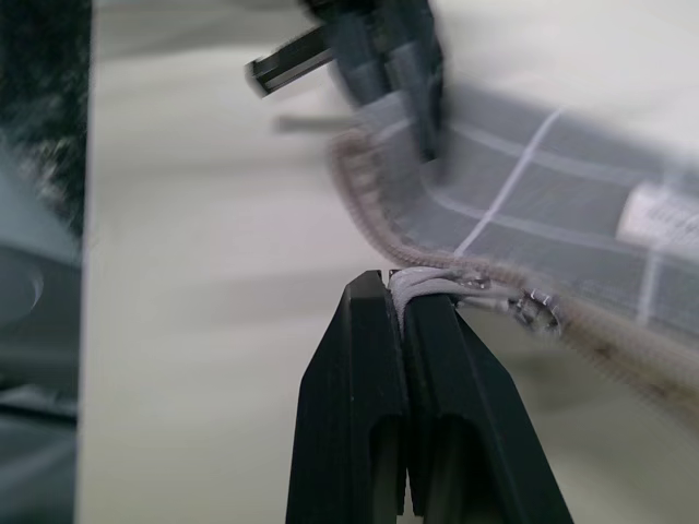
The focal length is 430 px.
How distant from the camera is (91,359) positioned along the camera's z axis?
0.14m

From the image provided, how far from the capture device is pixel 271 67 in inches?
6.81

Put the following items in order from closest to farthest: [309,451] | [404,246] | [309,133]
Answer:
[309,451] < [404,246] < [309,133]

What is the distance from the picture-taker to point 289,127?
0.20 m

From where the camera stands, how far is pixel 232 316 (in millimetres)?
151

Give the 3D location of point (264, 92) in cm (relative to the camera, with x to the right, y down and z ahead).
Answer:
(-3.3, -7.2, 18.1)

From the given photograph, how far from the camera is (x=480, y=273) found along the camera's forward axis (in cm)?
8.8

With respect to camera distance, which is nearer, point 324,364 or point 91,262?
point 324,364

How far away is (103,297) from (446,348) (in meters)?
0.13

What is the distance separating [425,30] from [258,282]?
0.11 meters

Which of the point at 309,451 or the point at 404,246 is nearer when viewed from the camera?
the point at 309,451

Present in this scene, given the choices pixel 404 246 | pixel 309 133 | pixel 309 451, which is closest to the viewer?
pixel 309 451

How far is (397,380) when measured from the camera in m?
0.06

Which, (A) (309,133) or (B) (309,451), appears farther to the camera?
(A) (309,133)

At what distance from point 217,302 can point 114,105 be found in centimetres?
12.7

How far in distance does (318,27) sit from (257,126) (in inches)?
2.11

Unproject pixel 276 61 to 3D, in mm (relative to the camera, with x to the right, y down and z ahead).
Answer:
(-27, -80, 172)

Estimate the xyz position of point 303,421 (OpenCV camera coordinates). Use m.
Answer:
(-0.006, 0.022, 0.060)

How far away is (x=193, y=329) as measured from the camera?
0.485 feet

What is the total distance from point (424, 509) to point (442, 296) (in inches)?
1.36

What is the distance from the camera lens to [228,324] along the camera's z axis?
14.9 centimetres

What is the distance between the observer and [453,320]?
0.235ft
